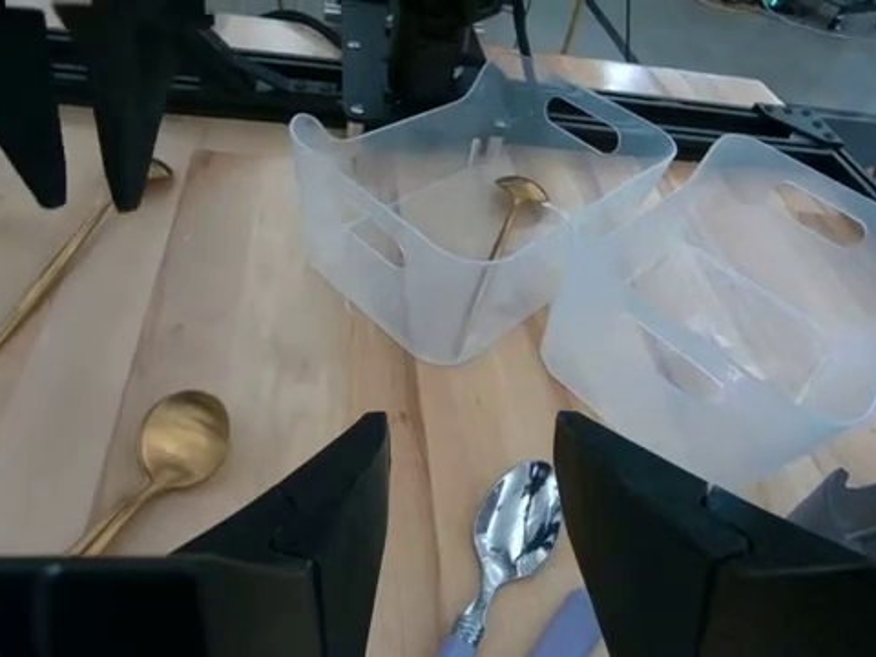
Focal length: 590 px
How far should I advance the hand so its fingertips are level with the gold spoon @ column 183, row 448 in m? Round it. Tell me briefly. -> 0.11 m from the fingertips.
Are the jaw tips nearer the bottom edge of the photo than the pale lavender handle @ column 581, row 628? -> No.
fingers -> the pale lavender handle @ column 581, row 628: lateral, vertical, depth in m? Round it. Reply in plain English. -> 0.05 m right, 0.13 m down and 0.08 m forward to reach the pale lavender handle @ column 581, row 628.
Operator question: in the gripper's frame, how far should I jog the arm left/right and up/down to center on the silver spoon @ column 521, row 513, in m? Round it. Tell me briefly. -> Shift 0.03 m right and 0.10 m down.
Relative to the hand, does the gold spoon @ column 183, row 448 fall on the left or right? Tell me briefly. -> That's left.
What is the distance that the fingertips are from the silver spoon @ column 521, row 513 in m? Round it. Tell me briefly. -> It's 0.16 m.
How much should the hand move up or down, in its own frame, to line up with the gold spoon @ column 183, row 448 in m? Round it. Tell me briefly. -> Estimate: 0.07 m down.
